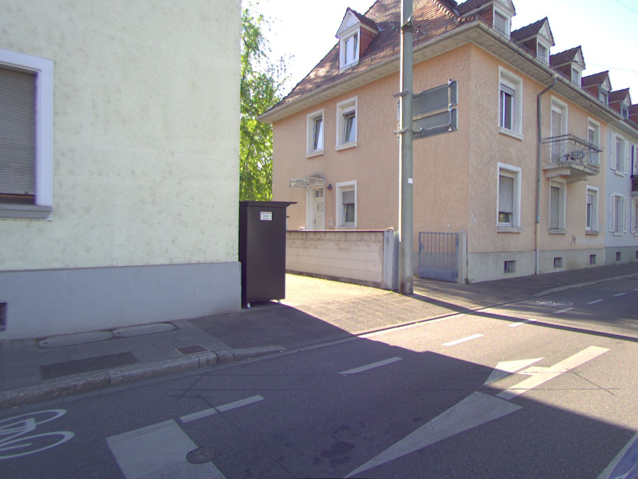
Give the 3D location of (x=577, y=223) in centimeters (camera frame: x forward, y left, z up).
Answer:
(1719, -1161, 70)

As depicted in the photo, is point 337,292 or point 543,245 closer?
point 337,292

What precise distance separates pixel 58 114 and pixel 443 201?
10.4 metres

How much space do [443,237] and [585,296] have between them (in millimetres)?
4218

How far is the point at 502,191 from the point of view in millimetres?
13435

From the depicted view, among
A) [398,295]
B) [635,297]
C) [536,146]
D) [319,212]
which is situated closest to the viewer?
[398,295]

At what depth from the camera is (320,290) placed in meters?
9.51

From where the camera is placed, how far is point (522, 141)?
13874 millimetres

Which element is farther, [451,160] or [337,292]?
[451,160]

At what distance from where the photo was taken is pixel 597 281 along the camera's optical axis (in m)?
13.0

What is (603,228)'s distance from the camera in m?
19.2

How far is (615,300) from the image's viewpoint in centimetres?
939

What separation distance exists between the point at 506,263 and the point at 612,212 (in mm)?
11581

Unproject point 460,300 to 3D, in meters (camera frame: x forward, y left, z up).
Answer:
(8.99, -3.27, -1.35)

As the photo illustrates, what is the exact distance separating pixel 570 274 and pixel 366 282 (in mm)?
9096

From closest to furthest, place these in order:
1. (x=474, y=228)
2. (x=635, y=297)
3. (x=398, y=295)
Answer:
(x=398, y=295) → (x=635, y=297) → (x=474, y=228)

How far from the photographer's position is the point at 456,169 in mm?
12254

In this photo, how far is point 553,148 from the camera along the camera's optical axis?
15.3 metres

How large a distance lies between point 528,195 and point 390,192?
508 cm

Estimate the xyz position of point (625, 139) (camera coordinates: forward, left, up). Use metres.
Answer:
(21.48, -17.28, 5.41)

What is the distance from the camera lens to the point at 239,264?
726 centimetres

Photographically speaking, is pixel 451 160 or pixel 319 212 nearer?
pixel 451 160

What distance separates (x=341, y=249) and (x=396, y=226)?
2.11m
